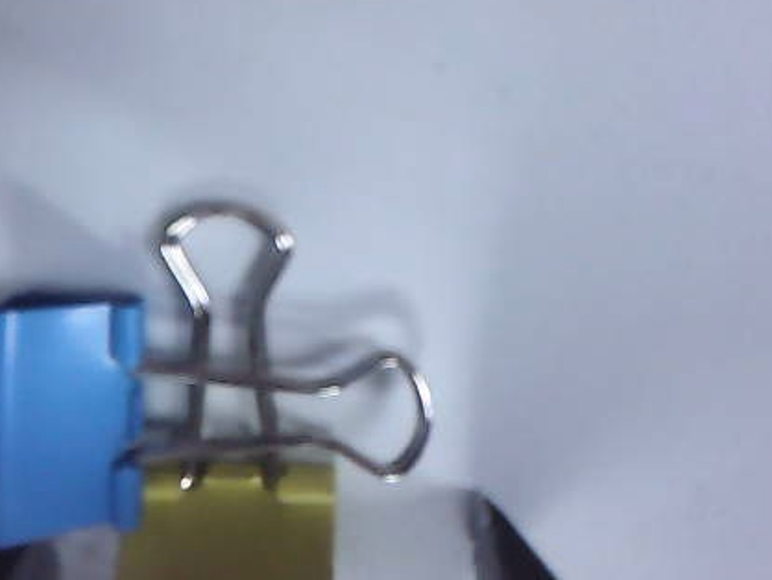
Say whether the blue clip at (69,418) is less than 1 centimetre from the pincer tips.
No

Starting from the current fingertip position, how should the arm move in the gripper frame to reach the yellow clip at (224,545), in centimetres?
Left 0.4 centimetres; down 0.3 centimetres; forward 0.0 centimetres

